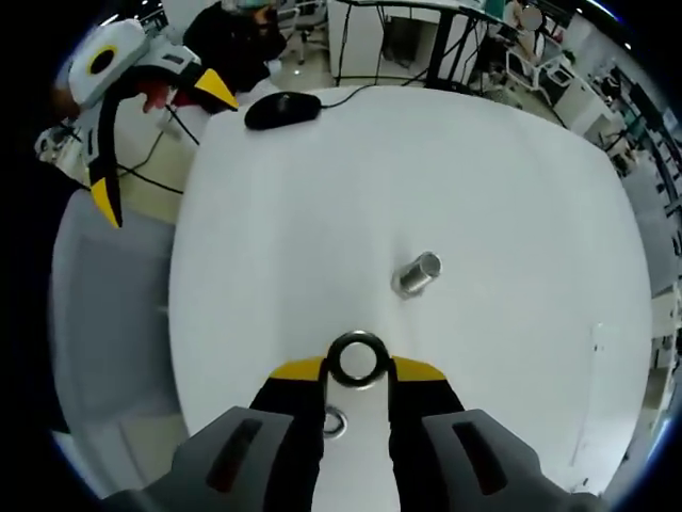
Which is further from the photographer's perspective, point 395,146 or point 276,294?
point 395,146

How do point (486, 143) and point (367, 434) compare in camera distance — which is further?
point (486, 143)

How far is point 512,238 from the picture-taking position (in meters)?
0.211

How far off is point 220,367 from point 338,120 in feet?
1.060

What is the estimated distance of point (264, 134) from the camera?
0.256 m

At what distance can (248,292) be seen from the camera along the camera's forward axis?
19.9 cm

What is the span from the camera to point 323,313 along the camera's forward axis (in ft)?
0.636

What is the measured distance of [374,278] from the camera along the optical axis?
0.661 feet

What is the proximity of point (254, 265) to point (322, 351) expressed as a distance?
0.104m

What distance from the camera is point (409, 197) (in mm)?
224

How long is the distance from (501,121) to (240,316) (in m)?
0.477

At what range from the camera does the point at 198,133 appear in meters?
0.658

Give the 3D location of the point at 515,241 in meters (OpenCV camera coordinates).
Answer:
(0.193, -0.023, 0.210)

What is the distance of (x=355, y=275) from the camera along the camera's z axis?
20.3 centimetres

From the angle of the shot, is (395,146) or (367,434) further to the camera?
(395,146)

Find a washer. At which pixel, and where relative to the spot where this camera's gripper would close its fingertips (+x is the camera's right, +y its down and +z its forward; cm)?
(358, 360), offset (0.5, 2.3, 5.6)

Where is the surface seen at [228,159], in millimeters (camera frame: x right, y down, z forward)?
(-158, -135, 248)

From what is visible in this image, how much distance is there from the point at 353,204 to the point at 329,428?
0.217 m
